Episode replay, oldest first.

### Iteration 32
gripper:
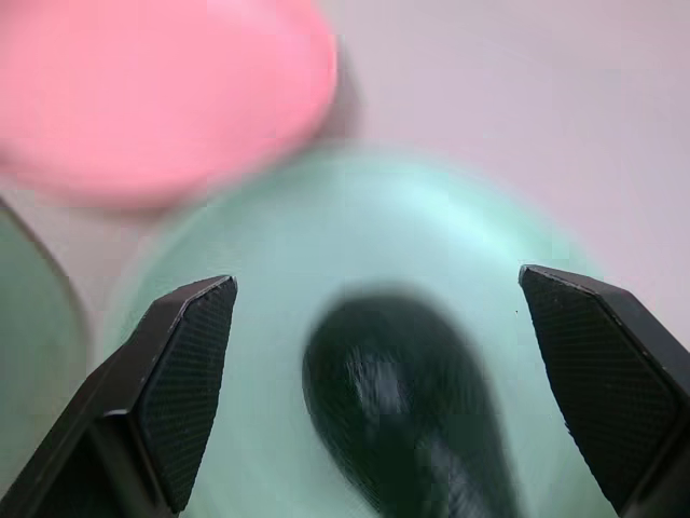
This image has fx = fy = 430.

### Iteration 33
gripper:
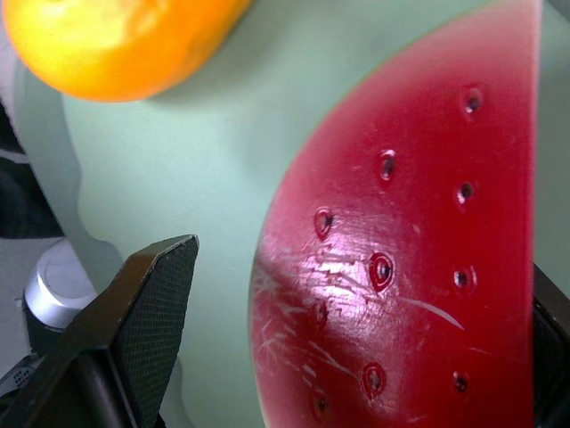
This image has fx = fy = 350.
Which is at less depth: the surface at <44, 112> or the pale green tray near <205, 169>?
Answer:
pale green tray near <205, 169>
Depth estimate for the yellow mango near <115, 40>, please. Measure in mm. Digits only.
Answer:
102
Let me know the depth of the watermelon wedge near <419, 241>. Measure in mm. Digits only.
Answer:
70
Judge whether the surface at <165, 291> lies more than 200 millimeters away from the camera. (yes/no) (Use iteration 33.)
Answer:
no
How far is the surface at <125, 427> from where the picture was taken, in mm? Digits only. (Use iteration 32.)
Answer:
57
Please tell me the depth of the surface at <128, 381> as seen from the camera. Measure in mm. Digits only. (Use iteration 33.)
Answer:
62
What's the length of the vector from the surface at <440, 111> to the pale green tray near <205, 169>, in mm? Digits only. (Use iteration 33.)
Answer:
95
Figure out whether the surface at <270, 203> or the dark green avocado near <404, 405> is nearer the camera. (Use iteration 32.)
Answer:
dark green avocado near <404, 405>
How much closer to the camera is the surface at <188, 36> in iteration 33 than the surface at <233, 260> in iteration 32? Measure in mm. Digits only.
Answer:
63
